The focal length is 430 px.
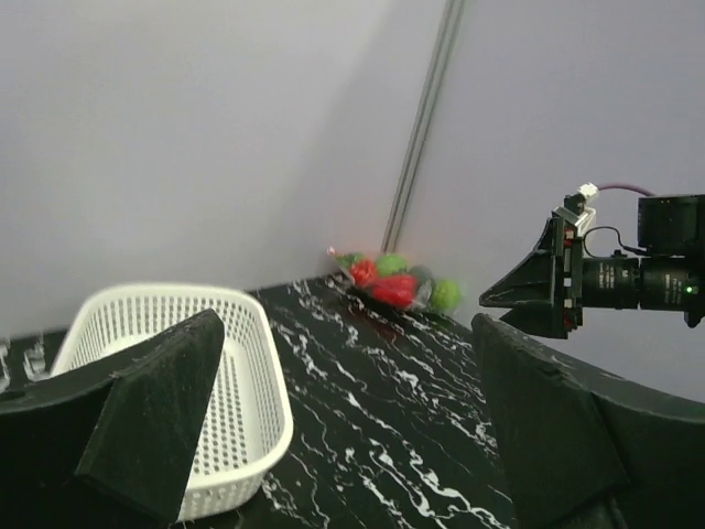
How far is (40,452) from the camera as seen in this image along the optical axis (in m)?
0.06

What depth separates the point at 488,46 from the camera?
86.5 centimetres

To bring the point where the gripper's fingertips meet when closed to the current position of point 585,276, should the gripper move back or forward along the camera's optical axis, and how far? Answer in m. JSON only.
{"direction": "forward", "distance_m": 0.297}

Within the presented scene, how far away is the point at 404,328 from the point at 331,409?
29.7cm

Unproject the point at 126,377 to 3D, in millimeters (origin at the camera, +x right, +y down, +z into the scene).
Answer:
(-46, 22, 87)

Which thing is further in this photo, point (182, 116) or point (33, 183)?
point (182, 116)

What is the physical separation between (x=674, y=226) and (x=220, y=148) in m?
0.62

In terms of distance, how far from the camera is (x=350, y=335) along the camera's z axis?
0.80m

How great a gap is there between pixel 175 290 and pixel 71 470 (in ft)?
2.04

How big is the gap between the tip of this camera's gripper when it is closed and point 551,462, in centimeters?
7.6

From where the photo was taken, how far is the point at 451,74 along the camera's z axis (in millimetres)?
931

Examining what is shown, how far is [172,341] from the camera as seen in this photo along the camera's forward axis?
111 millimetres

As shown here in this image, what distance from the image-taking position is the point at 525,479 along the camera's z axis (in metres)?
0.10

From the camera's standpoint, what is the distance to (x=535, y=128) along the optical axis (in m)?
0.83

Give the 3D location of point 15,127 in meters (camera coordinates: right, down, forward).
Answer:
(-0.404, -0.169, 0.507)

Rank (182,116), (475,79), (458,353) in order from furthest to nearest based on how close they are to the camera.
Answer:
1. (475,79)
2. (458,353)
3. (182,116)

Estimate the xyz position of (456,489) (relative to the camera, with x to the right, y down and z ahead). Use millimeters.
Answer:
(128, 275, 531)

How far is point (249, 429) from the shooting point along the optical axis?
53.6 centimetres

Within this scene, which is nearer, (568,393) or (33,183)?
(568,393)

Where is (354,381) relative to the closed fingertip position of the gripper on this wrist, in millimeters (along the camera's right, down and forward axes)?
(2, 160, 530)

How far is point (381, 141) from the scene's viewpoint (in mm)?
947

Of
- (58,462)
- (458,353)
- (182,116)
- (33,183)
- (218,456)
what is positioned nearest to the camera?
(58,462)

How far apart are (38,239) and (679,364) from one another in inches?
39.75

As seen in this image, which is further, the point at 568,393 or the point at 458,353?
the point at 458,353

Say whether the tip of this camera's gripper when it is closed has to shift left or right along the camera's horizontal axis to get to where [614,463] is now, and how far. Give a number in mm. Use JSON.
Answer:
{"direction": "right", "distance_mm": 45}

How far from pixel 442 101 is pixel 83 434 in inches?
39.37

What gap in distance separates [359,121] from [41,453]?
88.2 cm
